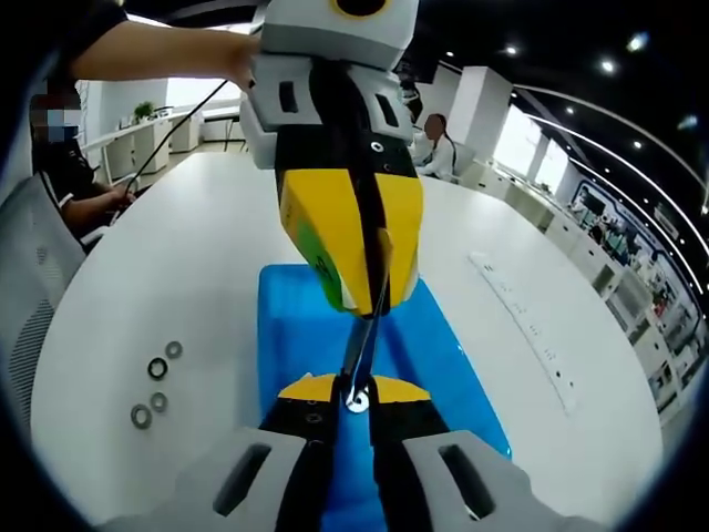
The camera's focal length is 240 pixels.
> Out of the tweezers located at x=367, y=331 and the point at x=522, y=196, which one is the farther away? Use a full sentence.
In this photo, of the tweezers located at x=367, y=331 and the point at x=522, y=196, the more distant one is the point at x=522, y=196.
